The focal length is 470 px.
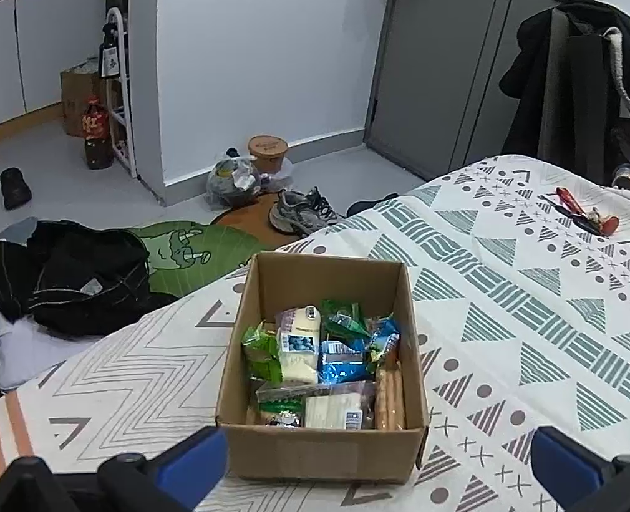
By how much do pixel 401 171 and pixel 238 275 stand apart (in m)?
1.41

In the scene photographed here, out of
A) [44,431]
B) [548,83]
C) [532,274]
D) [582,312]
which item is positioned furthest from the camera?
[548,83]

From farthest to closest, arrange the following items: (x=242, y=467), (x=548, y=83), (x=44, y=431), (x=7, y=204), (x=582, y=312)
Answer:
1. (x=7, y=204)
2. (x=548, y=83)
3. (x=582, y=312)
4. (x=44, y=431)
5. (x=242, y=467)

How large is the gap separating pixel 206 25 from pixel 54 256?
2.642 feet

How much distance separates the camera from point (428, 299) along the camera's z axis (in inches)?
21.93

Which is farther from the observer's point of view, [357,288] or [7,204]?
[7,204]

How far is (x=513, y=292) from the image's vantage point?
0.58 metres

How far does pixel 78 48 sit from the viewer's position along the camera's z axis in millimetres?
2052

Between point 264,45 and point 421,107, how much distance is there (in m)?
0.66

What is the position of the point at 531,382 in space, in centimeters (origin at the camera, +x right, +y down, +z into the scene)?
(23.4, 13.4, 45.1)

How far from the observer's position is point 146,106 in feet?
4.57

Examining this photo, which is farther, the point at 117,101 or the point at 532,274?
the point at 117,101

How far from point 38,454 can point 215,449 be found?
0.36 meters

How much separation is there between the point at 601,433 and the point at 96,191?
5.549 ft

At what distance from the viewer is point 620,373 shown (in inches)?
18.25

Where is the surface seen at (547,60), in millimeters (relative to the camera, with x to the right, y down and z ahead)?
(530, -488, 938)

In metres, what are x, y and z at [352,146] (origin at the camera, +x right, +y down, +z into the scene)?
(0.155, -0.481, 1.988)

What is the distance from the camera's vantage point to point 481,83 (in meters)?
1.48

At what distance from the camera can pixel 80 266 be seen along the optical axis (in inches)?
36.77

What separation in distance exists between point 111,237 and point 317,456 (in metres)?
0.98

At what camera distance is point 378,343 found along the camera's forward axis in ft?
1.42

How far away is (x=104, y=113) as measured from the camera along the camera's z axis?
160.1 cm

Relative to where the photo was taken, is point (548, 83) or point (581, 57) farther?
point (548, 83)
